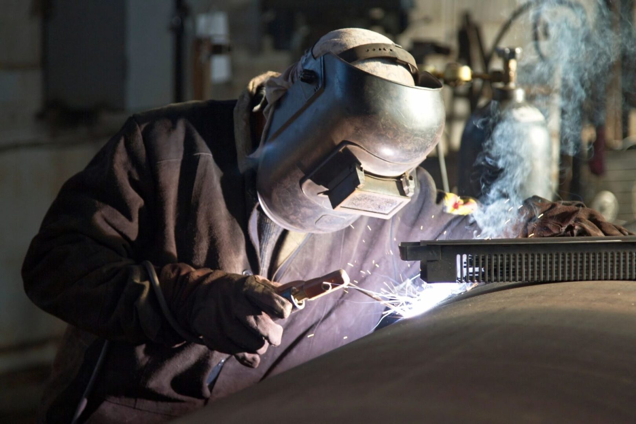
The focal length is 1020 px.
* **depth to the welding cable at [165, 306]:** 1.55 m
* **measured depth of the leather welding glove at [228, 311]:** 1.50 m
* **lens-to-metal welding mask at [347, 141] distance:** 1.52 m
